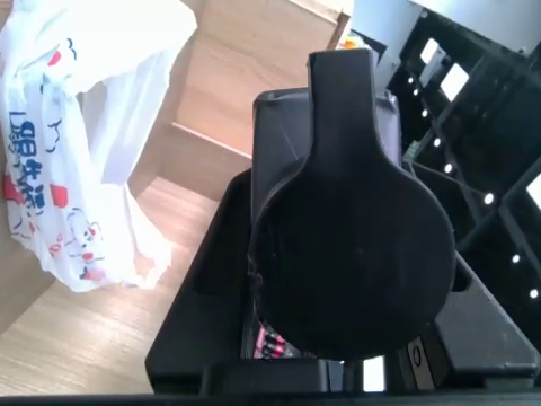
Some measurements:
What's the distance to the spot at pixel x=225, y=42 from the camera position?
A. 71.8 centimeters
B. 128.2 centimeters
A.
What's the distance to the spot at pixel x=424, y=77 from the camera position?
A. 488.3 centimeters
B. 2879.6 centimeters
C. 1593.8 centimeters
D. 882.2 centimeters
A.
What's the distance to the spot at pixel x=90, y=188 from the camera position?
A. 33.1 centimeters
B. 72.0 centimeters
A.
What's the distance to the spot at pixel x=234, y=86 from the camera position?
A. 156.5 centimeters
B. 75.7 centimeters
B.
